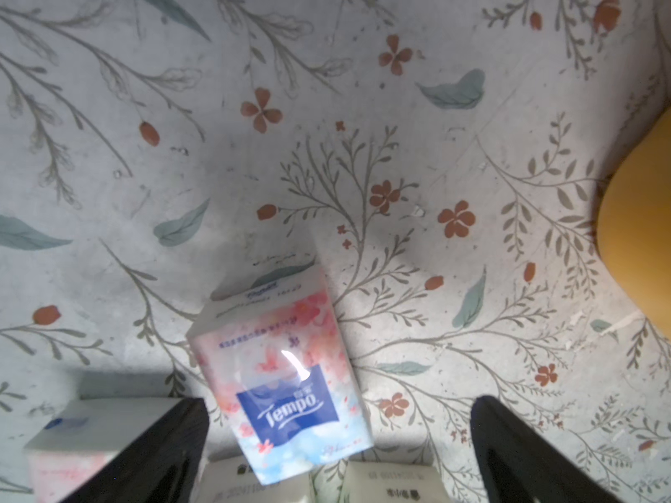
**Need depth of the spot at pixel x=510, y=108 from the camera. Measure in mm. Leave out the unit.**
118

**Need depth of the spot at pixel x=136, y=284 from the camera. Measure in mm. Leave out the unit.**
118

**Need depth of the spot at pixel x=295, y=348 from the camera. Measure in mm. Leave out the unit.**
102

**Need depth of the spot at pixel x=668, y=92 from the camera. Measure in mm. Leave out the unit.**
124

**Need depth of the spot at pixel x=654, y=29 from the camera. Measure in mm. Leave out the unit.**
117

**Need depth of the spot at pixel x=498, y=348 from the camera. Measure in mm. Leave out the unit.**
148

